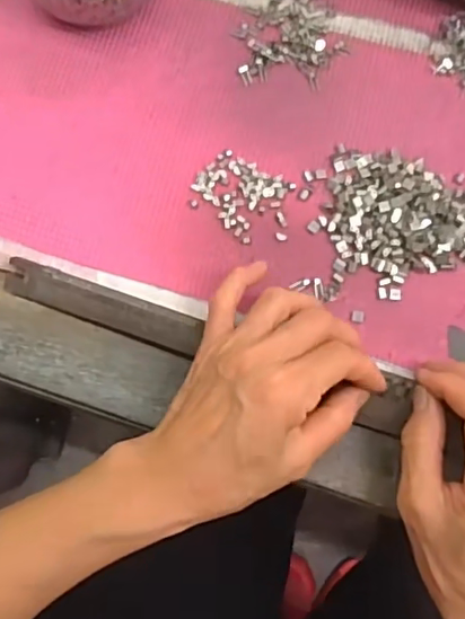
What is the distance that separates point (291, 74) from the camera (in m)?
0.41

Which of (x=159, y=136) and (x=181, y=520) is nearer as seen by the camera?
(x=181, y=520)

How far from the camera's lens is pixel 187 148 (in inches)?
15.36

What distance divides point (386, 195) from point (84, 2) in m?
0.22

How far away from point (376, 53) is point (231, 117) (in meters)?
0.11

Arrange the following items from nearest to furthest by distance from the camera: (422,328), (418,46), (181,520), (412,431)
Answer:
(181,520) → (412,431) → (422,328) → (418,46)

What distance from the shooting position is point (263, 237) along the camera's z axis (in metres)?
0.38

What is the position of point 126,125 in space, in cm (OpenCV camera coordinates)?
(-6.7, -11.7, 39.1)

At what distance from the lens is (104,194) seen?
37.9 cm

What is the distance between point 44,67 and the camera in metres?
0.40

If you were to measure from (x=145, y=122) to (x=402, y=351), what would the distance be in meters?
0.21

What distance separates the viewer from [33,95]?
39.1 centimetres

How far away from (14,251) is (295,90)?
0.20m

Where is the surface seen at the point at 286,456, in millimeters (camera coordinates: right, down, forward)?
(25, 71, 312)

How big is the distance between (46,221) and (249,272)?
0.13m

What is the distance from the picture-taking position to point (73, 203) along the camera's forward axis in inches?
14.83

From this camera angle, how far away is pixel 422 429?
1.108 ft

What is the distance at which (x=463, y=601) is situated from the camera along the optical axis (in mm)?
322

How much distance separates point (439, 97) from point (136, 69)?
7.82 inches

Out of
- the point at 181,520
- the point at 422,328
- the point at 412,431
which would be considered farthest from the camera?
the point at 422,328

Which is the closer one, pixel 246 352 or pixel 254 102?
pixel 246 352

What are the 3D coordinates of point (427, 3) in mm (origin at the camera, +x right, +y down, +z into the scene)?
(131, -208, 430)

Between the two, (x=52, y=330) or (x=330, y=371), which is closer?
(x=330, y=371)
